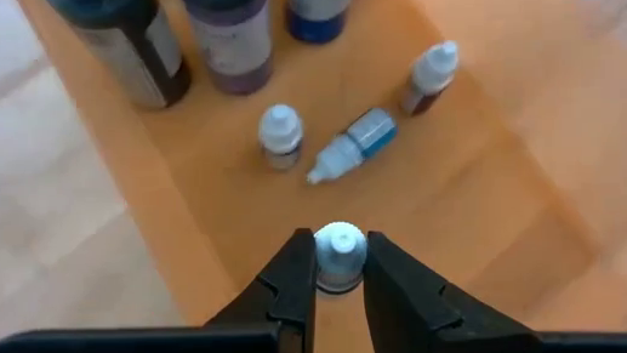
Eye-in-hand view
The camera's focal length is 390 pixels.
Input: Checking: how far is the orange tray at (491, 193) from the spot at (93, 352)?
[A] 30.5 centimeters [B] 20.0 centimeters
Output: B
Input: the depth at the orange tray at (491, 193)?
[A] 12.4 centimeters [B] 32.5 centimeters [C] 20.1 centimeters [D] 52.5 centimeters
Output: C
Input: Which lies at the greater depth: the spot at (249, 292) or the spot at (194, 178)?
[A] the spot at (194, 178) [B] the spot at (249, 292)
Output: A
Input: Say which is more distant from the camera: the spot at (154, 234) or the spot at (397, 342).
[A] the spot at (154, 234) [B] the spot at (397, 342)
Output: A
